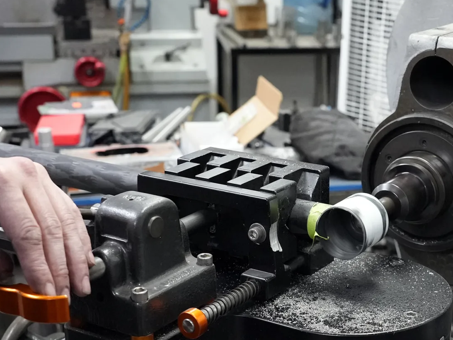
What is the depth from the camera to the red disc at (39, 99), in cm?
255.5
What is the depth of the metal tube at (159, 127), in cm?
242.6
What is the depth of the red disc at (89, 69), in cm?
263.9
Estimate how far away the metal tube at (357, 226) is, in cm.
94.9
